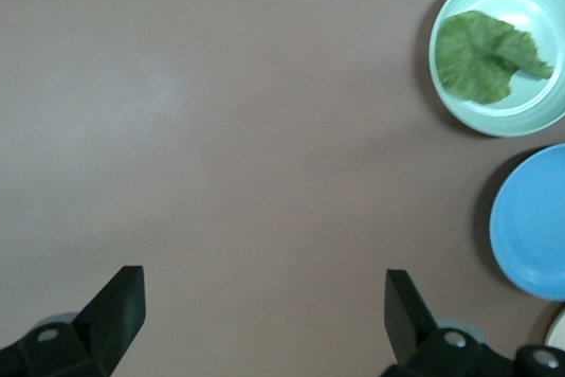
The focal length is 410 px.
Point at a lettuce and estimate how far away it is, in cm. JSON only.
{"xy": [481, 50], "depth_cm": 48.6}
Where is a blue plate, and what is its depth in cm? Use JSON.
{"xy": [559, 209], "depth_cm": 51.4}
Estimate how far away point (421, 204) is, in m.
0.518
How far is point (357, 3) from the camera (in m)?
0.489
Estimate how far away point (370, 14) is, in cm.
49.1
